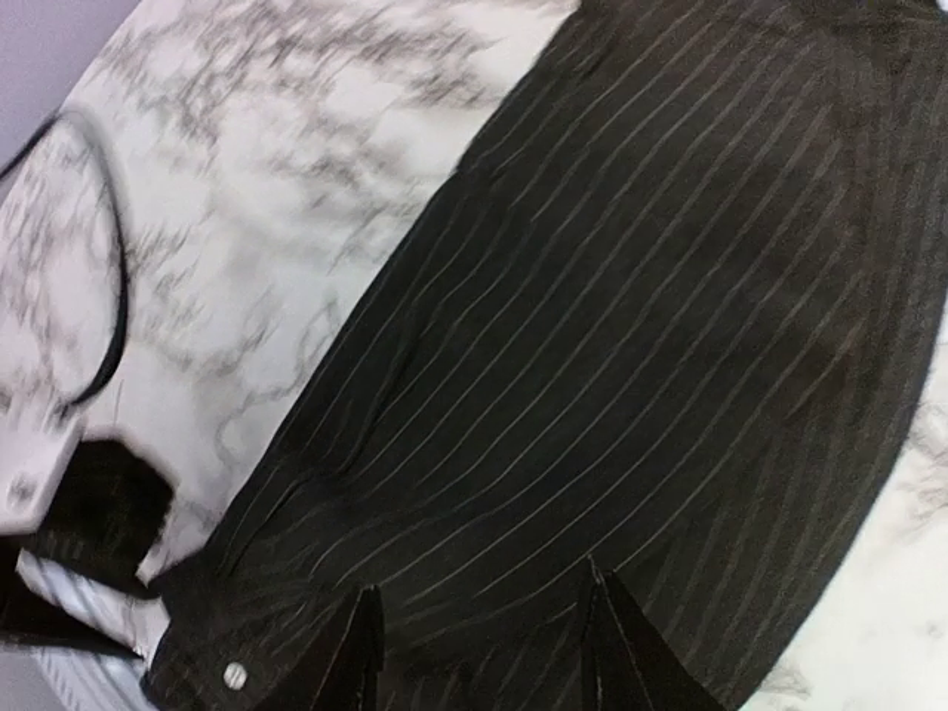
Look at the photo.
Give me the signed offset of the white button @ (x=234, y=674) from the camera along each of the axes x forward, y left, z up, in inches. (7.9, 4.4, -6.3)
